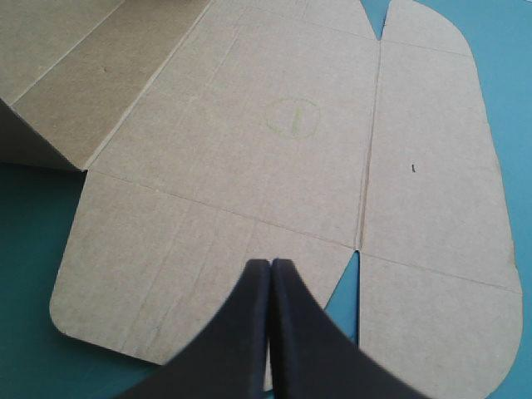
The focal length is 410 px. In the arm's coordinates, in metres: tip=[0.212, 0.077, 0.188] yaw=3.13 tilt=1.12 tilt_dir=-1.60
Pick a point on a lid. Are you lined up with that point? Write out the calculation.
Lid: at (249, 142)
Where the gripper would land if it went straight down: (253, 397)
Error right in the picture ≈ -0.009 m
Error up in the picture ≈ 0.175 m
Picture right, in the arm's axes = (cos(yaw), sin(yaw)) = (cos(3.13), sin(3.13)) = (-1.000, 0.012)
Picture up, in the arm's axes = (-sin(yaw), cos(yaw)) = (-0.012, -1.000)
Move = error right × picture right + error up × picture up = -0.009 × (-1.000, 0.012) + 0.175 × (-0.012, -1.000) = (0.007, -0.175) m
Target = tip + move = (0.212, 0.077) + (0.007, -0.175) = (0.219, -0.098) m
Length of the move = √(0.007² + (-0.175)²) = 0.175 m
Lined up (within 0.02 m)? 0.175 ≥ 0.02, so no
